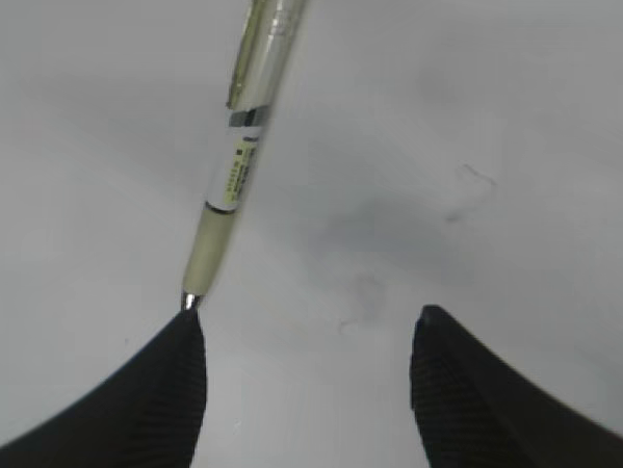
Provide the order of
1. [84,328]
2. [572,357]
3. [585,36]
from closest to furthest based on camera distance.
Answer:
[585,36] < [572,357] < [84,328]

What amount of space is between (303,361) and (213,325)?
4.2cm

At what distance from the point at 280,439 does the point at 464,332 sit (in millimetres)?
171

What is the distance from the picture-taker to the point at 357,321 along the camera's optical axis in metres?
0.214

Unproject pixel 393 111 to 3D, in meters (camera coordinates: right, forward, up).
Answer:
(0.029, 0.176, 0.042)

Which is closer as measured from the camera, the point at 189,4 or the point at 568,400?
the point at 189,4

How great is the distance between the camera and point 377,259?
0.200 m

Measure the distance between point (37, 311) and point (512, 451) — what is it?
22.2 cm

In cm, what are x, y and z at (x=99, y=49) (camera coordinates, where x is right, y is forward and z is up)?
(-7.5, 17.9, 6.5)

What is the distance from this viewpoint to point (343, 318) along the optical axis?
0.214 meters

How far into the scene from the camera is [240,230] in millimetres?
201

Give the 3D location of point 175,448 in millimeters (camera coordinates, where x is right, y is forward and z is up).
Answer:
(-26, 98, -40)

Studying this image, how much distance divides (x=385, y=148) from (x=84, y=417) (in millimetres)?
134

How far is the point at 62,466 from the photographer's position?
6.4 centimetres

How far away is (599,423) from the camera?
0.224 m

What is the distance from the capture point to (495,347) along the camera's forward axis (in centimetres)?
21.3

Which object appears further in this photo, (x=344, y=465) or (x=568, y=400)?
(x=344, y=465)

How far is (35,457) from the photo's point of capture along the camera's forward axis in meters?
0.066

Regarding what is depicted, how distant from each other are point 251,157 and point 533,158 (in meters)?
0.099

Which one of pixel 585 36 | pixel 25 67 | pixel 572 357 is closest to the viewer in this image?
pixel 585 36

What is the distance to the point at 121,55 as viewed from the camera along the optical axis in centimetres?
17.9

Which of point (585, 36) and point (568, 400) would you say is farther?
point (568, 400)

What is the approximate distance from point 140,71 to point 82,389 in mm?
158
